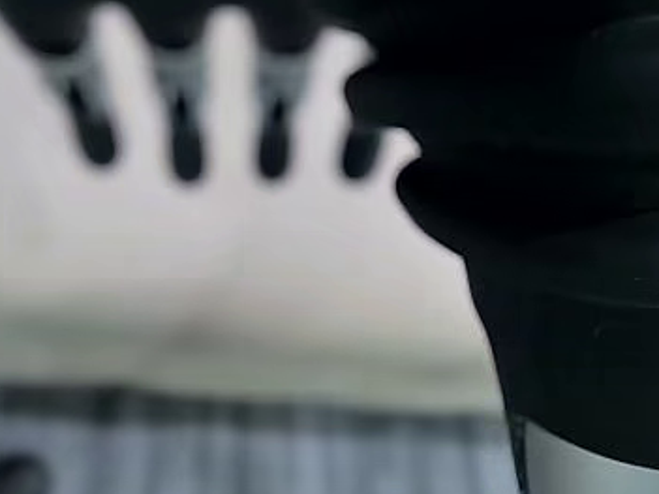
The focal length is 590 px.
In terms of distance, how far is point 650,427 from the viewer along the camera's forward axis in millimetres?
93

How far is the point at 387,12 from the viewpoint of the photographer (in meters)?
0.077

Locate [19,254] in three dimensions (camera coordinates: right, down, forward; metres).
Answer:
(-0.273, 0.006, 0.491)

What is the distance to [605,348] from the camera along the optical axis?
0.295ft

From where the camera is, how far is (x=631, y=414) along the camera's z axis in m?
0.093

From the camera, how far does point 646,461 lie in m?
0.096

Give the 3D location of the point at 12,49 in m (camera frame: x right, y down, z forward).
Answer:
(-0.185, -0.115, 0.332)

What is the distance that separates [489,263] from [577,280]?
12mm

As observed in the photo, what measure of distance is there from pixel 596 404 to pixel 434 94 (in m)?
0.054

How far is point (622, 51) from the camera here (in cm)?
6.6

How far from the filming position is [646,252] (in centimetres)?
7.5

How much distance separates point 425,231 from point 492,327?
22 mm

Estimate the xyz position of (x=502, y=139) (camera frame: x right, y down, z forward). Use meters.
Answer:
(0.021, -0.013, 0.076)

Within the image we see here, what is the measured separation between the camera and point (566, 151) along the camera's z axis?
0.073m

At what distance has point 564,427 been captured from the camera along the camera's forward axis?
0.330ft

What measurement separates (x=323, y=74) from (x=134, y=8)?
0.295 metres
